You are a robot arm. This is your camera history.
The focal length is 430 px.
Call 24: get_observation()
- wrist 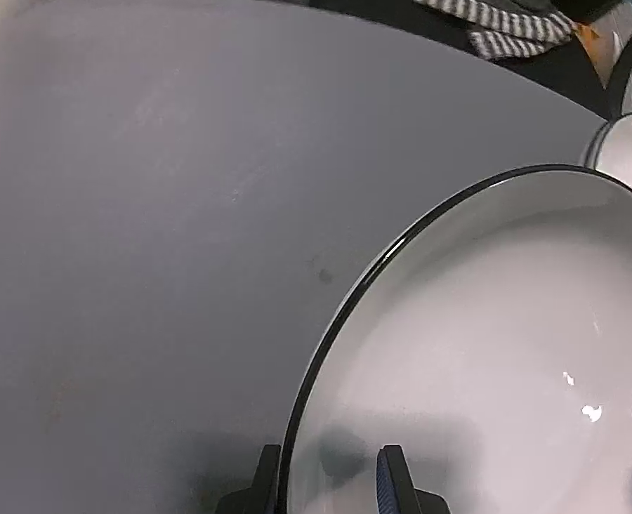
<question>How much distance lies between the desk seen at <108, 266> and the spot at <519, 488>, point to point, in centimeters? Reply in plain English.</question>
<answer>Straight-line distance, the desk seen at <108, 266> to the spot at <519, 488>: 18 centimetres.</answer>
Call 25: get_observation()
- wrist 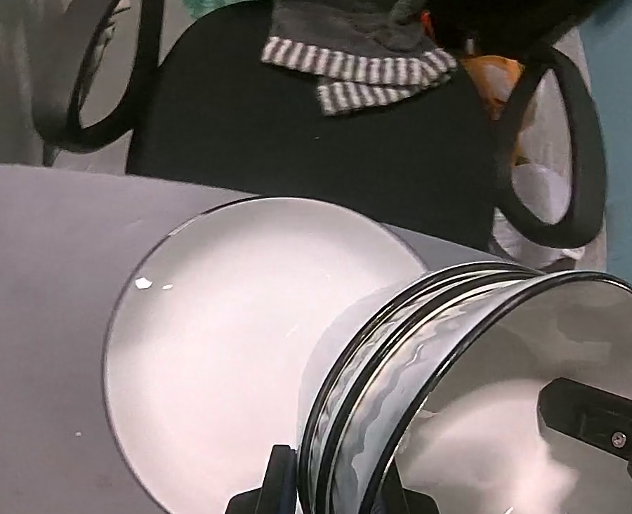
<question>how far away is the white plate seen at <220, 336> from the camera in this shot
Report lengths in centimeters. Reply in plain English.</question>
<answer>Relative to the camera, the white plate seen at <220, 336> sits at a depth of 22 centimetres.</answer>
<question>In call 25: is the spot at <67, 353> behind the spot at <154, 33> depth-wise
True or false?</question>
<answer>false</answer>
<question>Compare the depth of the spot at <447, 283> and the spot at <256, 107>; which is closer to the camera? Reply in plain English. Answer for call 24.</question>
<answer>Of the two, the spot at <447, 283> and the spot at <256, 107>, the one nearest the camera is the spot at <447, 283>.</answer>
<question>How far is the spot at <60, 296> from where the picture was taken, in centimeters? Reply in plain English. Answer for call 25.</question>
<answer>Relative to the camera, the spot at <60, 296> sits at a depth of 22 centimetres.</answer>
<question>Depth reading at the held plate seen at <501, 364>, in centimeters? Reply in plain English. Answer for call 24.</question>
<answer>The camera is separated from the held plate seen at <501, 364> by 12 centimetres.</answer>
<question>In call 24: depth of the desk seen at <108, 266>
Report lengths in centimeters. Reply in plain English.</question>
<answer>Measured from the camera, the desk seen at <108, 266> is 15 centimetres away.</answer>
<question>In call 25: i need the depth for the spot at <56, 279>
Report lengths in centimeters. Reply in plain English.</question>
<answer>The spot at <56, 279> sits 22 centimetres from the camera.</answer>
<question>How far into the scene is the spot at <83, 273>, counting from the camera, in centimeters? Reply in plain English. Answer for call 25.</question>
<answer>The spot at <83, 273> appears at a camera distance of 22 centimetres.</answer>
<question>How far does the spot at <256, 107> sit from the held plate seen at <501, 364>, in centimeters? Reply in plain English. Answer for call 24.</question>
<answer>The straight-line distance between the held plate seen at <501, 364> and the spot at <256, 107> is 14 centimetres.</answer>
